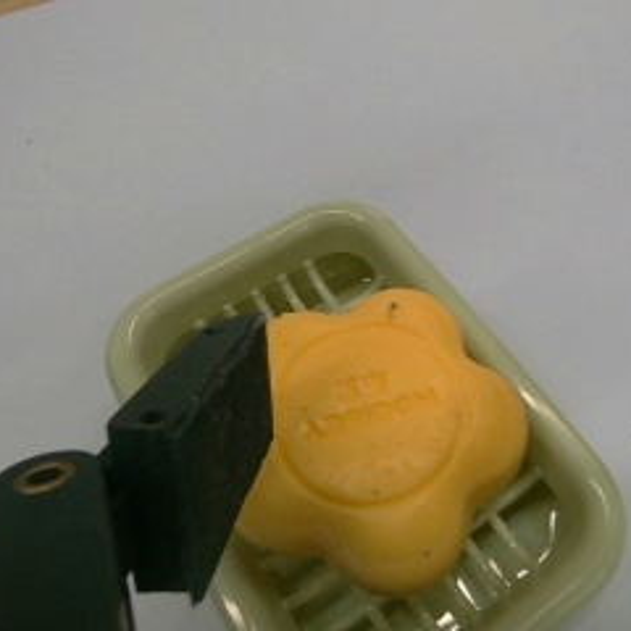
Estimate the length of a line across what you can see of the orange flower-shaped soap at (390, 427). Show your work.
Physical span ≈ 6.1 cm
Edges: (366, 587), (411, 290)
Span in the image = sqrt((411 - 366)^2 + (587 - 290)^2) = 300 px
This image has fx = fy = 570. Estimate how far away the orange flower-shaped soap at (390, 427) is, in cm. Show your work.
Depth = focal length * physical span / span in the image = 570 * 6.1 / 300 = 11.6 cm
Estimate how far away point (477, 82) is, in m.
0.234
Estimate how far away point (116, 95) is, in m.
0.231
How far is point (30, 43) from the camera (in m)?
0.247
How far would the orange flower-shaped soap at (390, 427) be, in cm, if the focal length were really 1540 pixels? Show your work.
Depth = focal length * physical span / span in the image = 1540 * 6.1 / 300 = 31.3 cm
